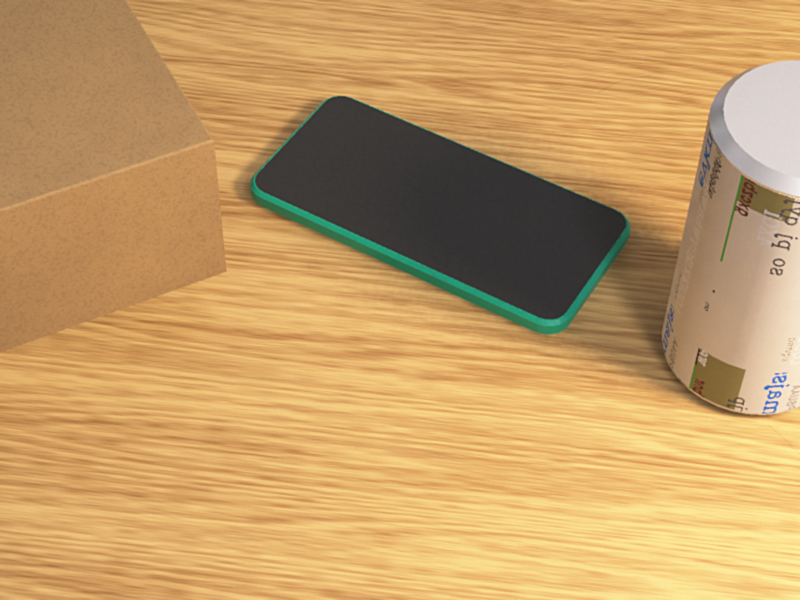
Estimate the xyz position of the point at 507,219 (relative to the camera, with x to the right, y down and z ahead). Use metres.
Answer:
(0.044, -0.033, 0.660)

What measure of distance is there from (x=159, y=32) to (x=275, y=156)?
0.106 m

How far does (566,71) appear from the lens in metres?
0.732

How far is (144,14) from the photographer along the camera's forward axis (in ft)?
2.471

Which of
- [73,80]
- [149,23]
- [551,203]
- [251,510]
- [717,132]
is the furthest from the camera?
[149,23]

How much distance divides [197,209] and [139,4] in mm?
181

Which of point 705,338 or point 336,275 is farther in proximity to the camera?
point 336,275

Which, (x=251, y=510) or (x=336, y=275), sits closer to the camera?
(x=251, y=510)

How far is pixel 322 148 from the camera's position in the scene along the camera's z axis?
68.5cm

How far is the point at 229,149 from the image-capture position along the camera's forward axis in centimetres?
69.6

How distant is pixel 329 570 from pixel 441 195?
0.584 ft

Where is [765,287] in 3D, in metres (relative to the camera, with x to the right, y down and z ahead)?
(0.124, -0.004, 0.552)

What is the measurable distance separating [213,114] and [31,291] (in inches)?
5.58

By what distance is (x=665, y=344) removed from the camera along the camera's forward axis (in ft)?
2.029

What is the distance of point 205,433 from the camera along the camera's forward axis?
0.598 m

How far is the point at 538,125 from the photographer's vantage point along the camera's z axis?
2.326ft

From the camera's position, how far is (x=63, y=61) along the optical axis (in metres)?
0.621
